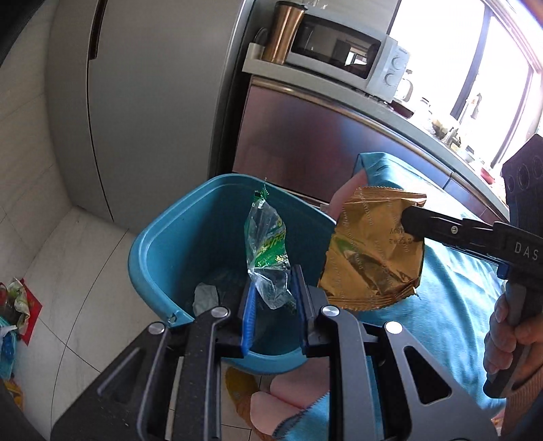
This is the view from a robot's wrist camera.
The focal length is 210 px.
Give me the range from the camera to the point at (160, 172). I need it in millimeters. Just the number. 588
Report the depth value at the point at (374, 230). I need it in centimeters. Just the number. 14.3
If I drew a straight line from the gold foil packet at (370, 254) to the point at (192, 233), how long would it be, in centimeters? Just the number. 21.0
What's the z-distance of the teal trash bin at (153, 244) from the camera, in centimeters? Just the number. 18.2
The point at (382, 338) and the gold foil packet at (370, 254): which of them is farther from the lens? gold foil packet at (370, 254)
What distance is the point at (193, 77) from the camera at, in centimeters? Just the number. 38.7
